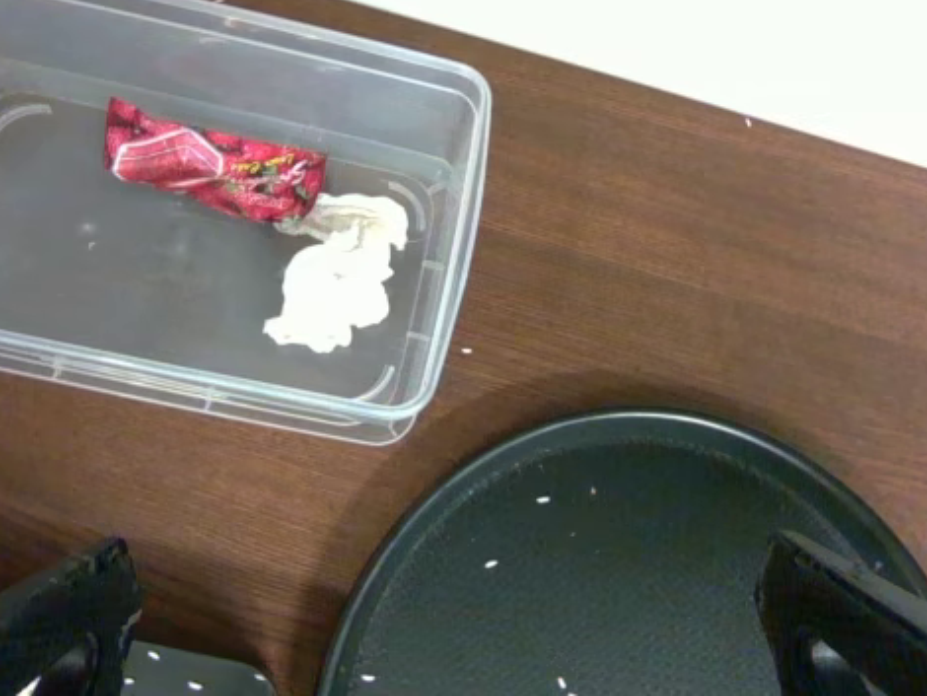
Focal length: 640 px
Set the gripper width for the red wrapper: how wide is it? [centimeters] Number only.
4.4
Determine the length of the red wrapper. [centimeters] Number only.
13.3
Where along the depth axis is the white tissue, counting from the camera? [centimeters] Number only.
37.2
